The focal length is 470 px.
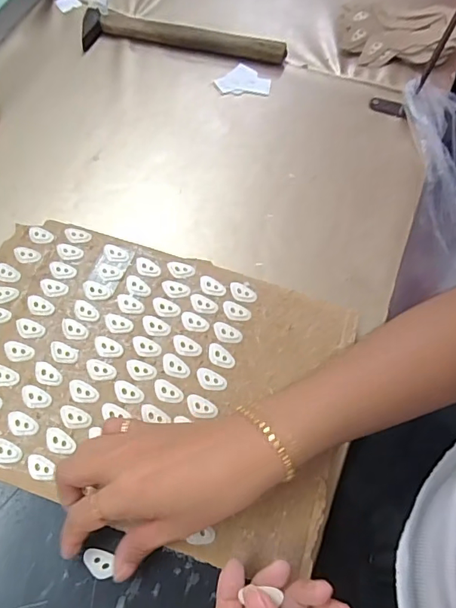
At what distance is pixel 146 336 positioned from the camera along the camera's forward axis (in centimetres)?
38.9

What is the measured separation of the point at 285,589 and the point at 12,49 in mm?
655

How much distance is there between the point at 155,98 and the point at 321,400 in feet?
1.412

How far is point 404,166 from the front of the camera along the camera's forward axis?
1.888 feet

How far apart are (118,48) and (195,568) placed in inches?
23.87

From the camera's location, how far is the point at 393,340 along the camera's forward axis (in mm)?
340

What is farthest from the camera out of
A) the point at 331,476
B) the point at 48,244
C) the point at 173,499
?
the point at 48,244

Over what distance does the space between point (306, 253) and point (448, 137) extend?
0.262 m

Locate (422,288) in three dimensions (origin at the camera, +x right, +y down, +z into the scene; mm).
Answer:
(269, -12, 736)

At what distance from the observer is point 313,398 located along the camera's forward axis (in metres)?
0.306

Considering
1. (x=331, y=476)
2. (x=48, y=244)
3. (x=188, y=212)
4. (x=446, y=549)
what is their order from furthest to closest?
(x=188, y=212)
(x=48, y=244)
(x=331, y=476)
(x=446, y=549)

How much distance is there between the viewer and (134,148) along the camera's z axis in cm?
53.8

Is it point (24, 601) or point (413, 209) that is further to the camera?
point (413, 209)

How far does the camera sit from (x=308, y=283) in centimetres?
48.3

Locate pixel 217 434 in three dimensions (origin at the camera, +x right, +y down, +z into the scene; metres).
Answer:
(-0.007, 0.080, 0.277)

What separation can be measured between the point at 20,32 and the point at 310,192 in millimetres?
426

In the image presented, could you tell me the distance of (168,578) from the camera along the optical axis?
0.971 feet

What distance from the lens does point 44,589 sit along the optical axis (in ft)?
0.908

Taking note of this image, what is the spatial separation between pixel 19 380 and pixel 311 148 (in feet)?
1.352

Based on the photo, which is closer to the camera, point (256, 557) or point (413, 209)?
point (256, 557)

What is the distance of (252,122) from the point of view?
591mm

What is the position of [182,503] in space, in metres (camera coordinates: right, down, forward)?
(-0.026, 0.114, 0.251)

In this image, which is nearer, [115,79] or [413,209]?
[413,209]
